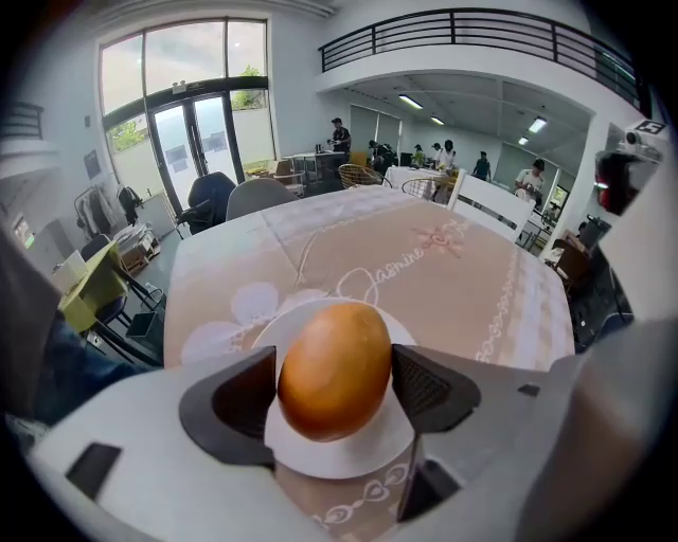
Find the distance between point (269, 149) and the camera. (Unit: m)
3.210 metres
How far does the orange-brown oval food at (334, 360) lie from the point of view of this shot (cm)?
6.4 centimetres
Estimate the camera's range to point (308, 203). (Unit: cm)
42.9 centimetres
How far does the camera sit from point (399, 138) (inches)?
154.8 inches
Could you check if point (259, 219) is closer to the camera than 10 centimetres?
No
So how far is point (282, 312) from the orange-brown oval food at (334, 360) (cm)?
12.2 centimetres
